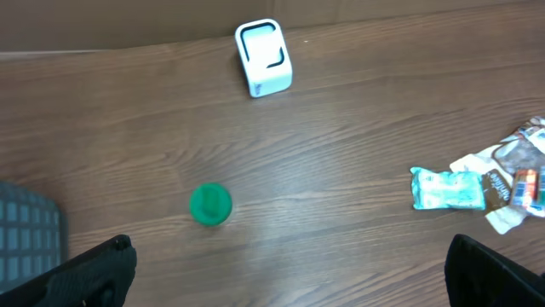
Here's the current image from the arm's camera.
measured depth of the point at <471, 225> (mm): 528
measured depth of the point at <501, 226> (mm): 528
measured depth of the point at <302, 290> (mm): 479
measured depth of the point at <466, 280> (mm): 84
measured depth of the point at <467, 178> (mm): 520
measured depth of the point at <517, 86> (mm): 627
